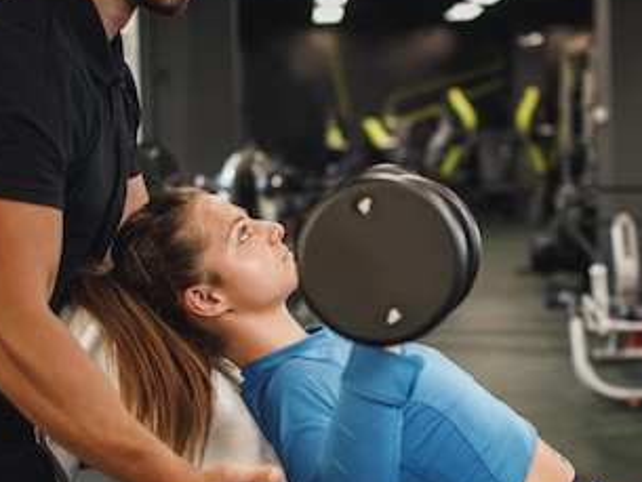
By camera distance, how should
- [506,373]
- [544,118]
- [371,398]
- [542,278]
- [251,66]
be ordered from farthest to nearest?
1. [251,66]
2. [544,118]
3. [542,278]
4. [506,373]
5. [371,398]

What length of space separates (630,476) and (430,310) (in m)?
3.00

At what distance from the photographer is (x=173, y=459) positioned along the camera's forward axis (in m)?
1.08

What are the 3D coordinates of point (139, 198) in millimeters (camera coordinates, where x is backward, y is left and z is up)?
(-1525, 217, 51)

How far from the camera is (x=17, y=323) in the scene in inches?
43.3

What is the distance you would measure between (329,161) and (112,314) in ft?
42.9

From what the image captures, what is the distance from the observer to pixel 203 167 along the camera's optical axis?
772cm

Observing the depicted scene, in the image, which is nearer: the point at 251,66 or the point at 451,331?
the point at 451,331

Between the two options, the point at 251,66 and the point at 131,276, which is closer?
the point at 131,276

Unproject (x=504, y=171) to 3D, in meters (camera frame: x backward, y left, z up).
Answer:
(-14.41, -2.13, 0.81)

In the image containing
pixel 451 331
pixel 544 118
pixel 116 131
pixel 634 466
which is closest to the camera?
pixel 116 131

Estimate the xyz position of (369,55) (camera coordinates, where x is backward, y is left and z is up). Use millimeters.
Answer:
(-16766, -652, 2487)

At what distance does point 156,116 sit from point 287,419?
21.6ft

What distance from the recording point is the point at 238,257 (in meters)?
1.37

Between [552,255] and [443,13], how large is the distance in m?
8.31

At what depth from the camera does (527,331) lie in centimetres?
663

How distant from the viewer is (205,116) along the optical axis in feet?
25.2

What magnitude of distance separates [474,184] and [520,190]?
656 mm

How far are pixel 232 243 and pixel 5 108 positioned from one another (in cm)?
31

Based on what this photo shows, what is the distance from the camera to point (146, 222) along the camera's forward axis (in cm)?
140

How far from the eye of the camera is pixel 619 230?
5390 millimetres

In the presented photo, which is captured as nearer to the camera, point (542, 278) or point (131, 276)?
point (131, 276)

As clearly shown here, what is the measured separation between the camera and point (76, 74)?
49.0 inches
